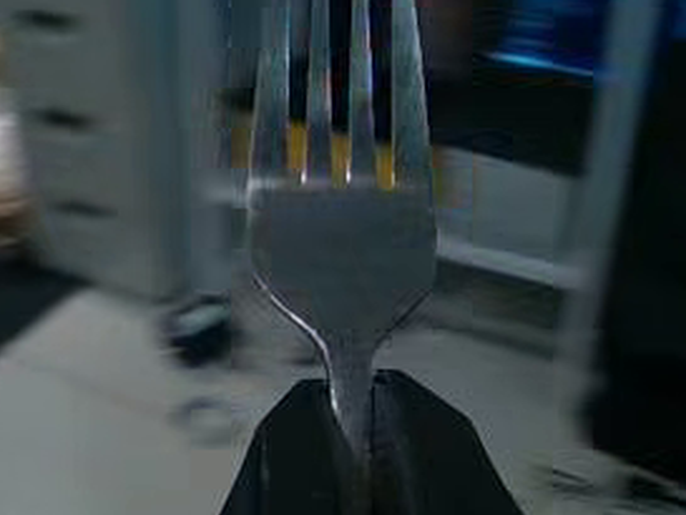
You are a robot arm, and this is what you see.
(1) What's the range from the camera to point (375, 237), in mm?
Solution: 119mm
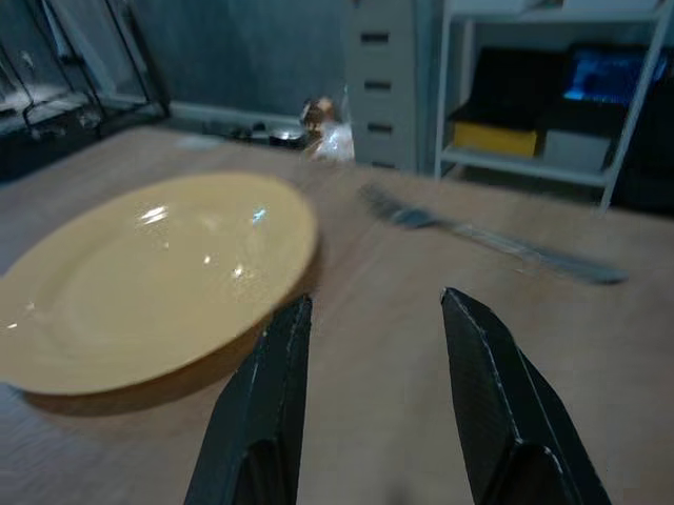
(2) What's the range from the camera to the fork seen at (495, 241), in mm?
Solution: 248mm
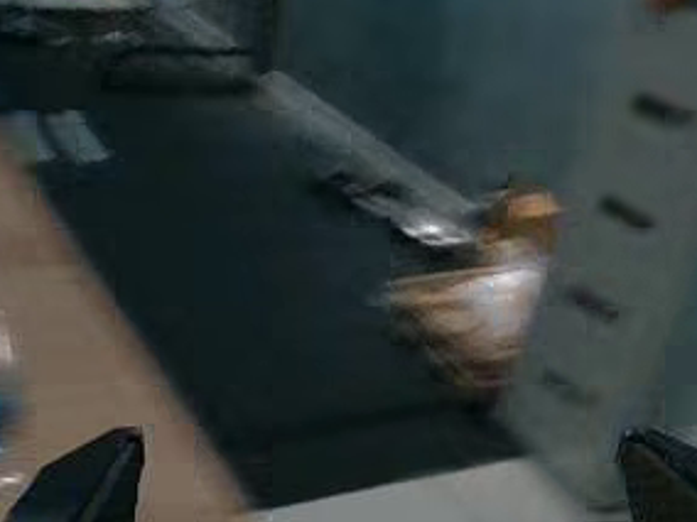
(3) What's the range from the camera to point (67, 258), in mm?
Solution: 354mm
